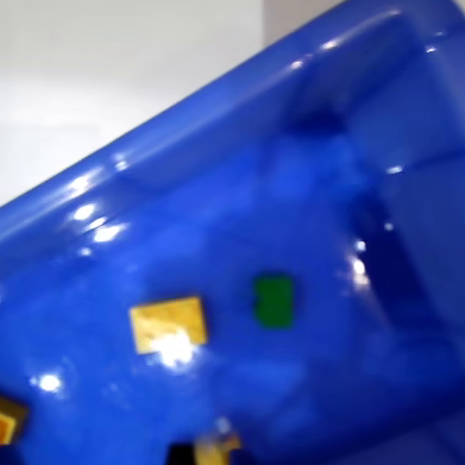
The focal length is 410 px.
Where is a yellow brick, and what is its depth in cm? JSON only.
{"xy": [157, 321], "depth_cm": 14.4}
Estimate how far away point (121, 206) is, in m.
0.132
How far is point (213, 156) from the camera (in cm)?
12.7
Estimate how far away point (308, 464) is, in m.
0.155
